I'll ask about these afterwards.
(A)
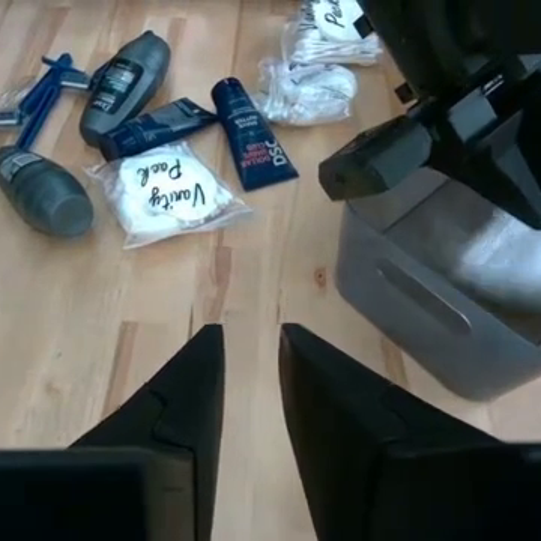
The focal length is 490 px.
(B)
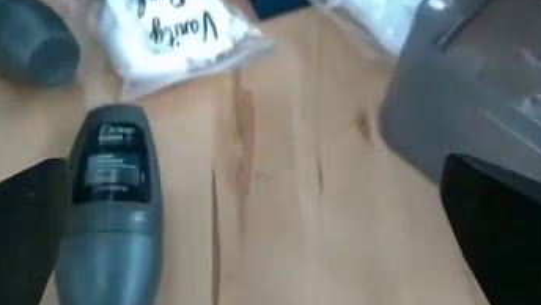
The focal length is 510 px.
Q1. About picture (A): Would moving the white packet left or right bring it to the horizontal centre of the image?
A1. right

